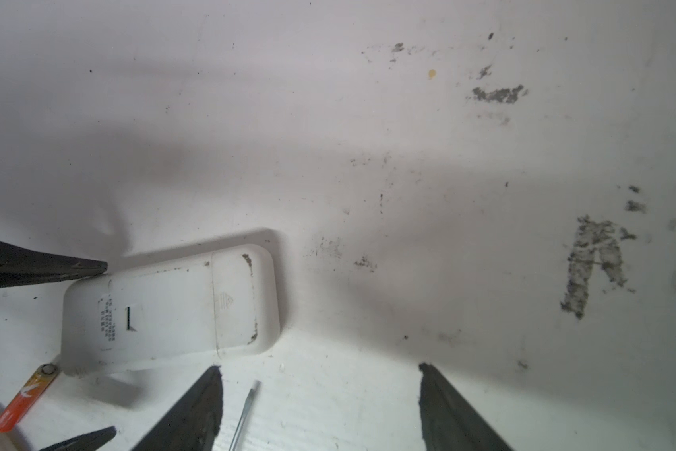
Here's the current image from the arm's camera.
If the arm picks up objects in order from the right of the image to the left, which does it grab first, the orange battery seen at 24,398 or the white remote control seen at 169,306?
A) the white remote control
B) the orange battery
-> A)
If the hand sits mid-frame, which side of it, left or right, has less room to spare because of the orange battery seen at 24,398?
A) left
B) right
-> A)
Annotating this image, I draw a line starting at the gripper and ending at the white remote control seen at 169,306. Does it head right or left?
A) right
B) left
-> B)
